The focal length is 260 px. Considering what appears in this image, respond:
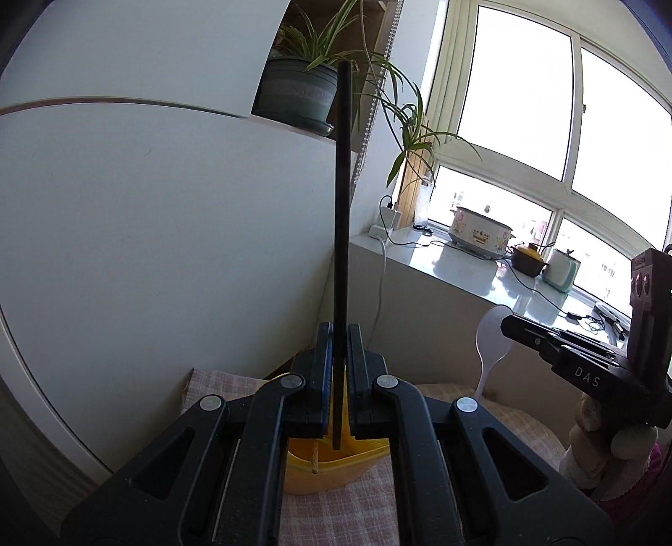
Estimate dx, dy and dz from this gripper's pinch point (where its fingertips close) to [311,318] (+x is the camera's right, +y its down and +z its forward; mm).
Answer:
(-65, 99, 523)

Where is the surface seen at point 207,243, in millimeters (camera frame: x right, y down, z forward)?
(-160, -27, 290)

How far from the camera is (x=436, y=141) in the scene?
3.491 ft

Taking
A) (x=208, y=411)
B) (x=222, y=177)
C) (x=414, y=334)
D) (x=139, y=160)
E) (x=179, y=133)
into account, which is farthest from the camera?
(x=414, y=334)

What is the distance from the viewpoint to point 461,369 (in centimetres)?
51.3

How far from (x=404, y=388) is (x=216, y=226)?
0.954 ft

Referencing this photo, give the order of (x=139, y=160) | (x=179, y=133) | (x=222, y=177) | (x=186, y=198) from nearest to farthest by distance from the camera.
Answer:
(x=139, y=160), (x=179, y=133), (x=186, y=198), (x=222, y=177)

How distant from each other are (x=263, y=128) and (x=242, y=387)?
37.7 centimetres

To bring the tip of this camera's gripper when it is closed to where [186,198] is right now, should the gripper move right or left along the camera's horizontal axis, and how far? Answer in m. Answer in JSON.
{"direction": "left", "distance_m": 0.162}

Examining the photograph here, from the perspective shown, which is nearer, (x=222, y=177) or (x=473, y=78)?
(x=222, y=177)

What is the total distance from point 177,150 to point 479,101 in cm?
131.0

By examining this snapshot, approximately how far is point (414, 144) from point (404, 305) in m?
0.34

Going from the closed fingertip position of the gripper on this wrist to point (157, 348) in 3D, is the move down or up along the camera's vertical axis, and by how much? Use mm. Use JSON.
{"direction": "down", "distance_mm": 72}

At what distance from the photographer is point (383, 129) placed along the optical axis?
21.69 inches

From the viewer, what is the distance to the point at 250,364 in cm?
47.6

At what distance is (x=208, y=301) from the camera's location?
325 millimetres

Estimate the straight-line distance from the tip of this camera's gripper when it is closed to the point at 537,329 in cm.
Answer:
15.9

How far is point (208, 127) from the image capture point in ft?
0.73

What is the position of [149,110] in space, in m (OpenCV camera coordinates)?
(-0.170, -0.140, 0.156)

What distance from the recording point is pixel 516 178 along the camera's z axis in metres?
0.94

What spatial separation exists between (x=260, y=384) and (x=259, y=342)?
11.7 centimetres

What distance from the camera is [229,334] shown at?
1.281 feet

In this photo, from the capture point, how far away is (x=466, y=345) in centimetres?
50.0

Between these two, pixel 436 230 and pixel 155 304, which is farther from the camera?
pixel 436 230

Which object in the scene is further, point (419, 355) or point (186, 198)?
point (419, 355)

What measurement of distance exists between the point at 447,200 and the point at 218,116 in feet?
3.84

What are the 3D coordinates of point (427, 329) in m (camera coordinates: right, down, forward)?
(0.200, 0.142, 0.538)
